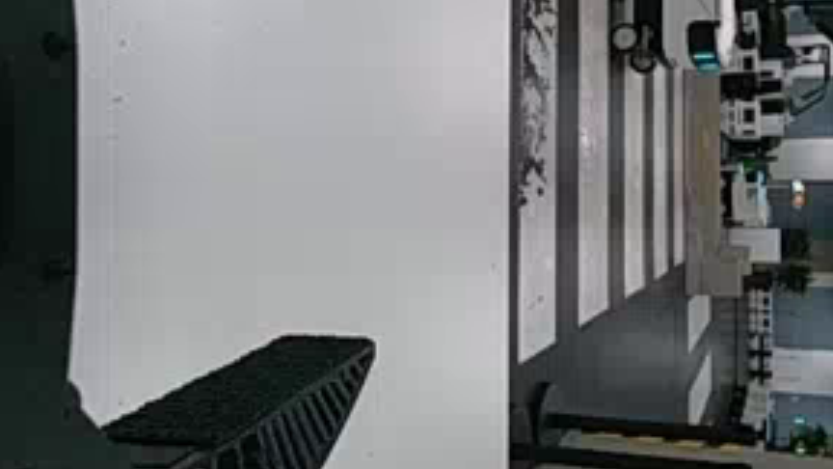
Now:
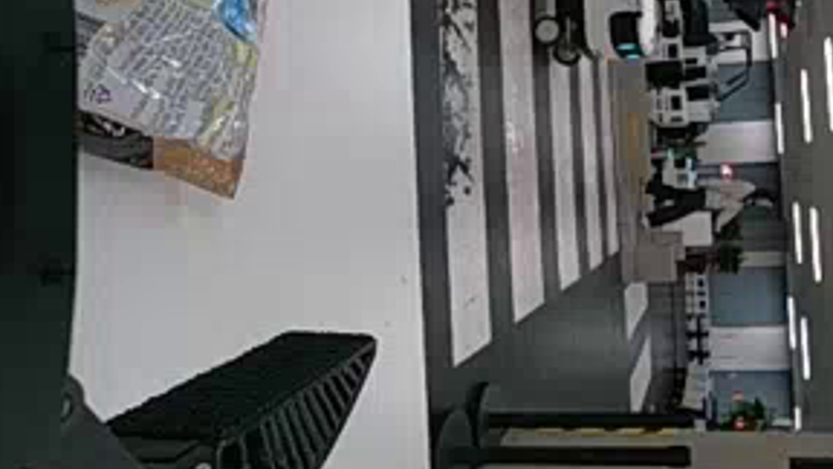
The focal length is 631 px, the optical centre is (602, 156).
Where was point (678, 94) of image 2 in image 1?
[751, 106]
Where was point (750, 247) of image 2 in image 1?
[819, 267]
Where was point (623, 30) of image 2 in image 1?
[701, 39]
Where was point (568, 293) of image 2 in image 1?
[632, 301]
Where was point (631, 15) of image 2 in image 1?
[710, 25]
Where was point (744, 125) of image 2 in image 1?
[819, 142]
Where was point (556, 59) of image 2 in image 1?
[632, 66]
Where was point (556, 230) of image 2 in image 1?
[624, 236]
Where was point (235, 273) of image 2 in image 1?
[350, 242]
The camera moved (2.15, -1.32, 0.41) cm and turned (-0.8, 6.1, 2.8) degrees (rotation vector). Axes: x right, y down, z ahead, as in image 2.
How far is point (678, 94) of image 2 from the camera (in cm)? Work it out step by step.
Same point in image 1: (751, 106)
Lens distortion: small
Corrected for the turn = (751, 106) rotated by (0.8, -6.1, -2.8) degrees = (679, 93)
Disparity in x = 679 - 678 = 1 px, too small to triangulate
Depth ≈ 927.6 cm
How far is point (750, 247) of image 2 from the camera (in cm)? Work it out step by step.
Same point in image 1: (819, 267)
Lens distortion: small
Corrected for the turn = (819, 267) rotated by (0.8, -6.1, -2.8) degrees = (751, 246)
Disparity in x = 751 - 750 = 1 px, too small to triangulate
Depth ≈ 1271.1 cm
